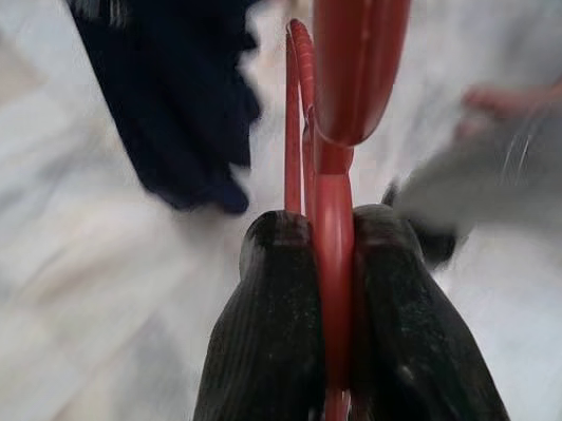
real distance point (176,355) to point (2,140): 22 inches
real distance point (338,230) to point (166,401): 31 inches
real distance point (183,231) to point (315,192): 31 inches
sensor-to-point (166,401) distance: 30 inches
